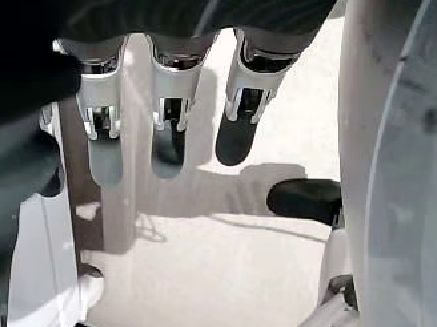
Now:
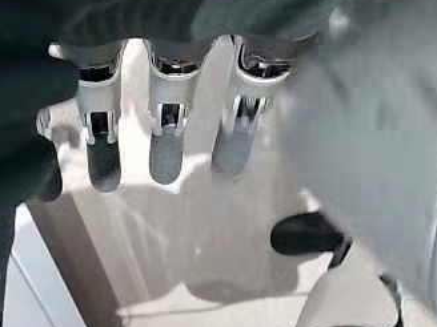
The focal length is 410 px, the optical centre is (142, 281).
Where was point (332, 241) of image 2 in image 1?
[322, 212]
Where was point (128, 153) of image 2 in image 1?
hidden
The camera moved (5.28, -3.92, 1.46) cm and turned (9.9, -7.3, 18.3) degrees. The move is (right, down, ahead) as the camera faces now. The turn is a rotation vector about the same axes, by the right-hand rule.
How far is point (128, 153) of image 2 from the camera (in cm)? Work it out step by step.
Match in image 1: hidden, so can't triangulate
Depth ≈ 67.9 cm
